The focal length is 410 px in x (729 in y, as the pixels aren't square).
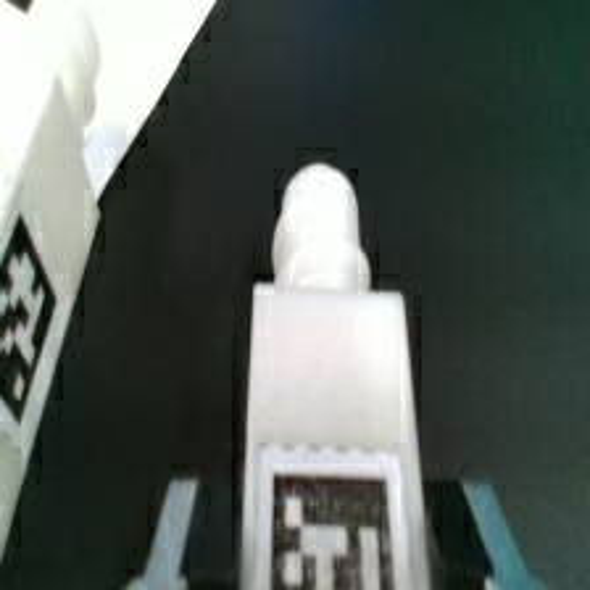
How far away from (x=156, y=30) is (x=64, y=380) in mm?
84

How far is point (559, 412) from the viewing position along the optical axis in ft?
0.366

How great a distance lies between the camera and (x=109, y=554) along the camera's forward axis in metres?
0.094

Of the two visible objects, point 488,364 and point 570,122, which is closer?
point 488,364

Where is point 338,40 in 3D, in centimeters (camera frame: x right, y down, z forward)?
(1.5, -5.4, 16.0)

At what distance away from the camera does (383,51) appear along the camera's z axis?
0.159 meters

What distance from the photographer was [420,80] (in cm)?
15.4

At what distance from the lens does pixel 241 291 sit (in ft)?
0.389

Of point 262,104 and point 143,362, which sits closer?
point 143,362

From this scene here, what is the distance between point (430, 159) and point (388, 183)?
0.66 inches

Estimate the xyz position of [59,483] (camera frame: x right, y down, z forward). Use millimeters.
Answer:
(-56, 25, 98)

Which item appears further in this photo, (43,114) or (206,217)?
(206,217)

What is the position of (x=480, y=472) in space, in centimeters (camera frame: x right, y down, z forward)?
(4.6, 2.6, 10.5)

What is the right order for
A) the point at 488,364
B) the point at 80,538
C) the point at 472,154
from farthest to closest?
1. the point at 472,154
2. the point at 488,364
3. the point at 80,538

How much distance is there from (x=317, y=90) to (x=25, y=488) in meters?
0.110

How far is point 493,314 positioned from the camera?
121mm

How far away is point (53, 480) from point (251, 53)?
102 millimetres

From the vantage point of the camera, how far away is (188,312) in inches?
4.54

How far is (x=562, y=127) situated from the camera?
149mm

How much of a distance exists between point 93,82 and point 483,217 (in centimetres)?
12.2

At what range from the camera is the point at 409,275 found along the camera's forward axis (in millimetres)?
124

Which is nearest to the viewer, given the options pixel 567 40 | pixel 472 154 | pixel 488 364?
pixel 488 364
